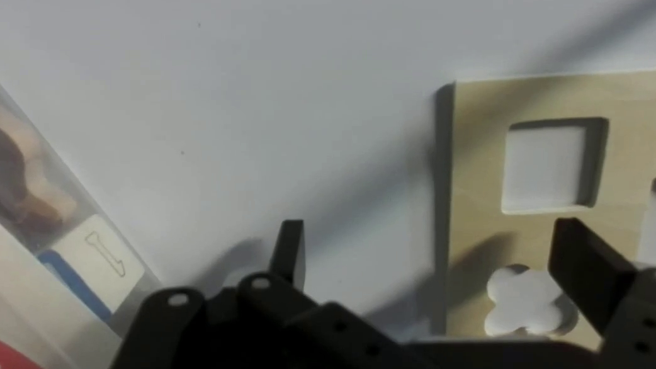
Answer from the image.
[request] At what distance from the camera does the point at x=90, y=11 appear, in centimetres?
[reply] Roughly 15.0 cm
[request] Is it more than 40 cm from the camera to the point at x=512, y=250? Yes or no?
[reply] No
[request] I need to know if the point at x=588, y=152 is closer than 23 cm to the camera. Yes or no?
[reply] Yes
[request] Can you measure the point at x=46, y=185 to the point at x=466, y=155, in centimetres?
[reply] Roughly 14.5 cm
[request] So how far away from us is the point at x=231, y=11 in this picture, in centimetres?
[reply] Roughly 14.8 cm
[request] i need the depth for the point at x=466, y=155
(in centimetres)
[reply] Roughly 16.4 cm
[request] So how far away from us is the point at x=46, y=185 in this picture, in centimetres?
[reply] Roughly 16.0 cm
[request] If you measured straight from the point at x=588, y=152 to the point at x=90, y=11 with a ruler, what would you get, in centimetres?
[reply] Roughly 17.5 cm
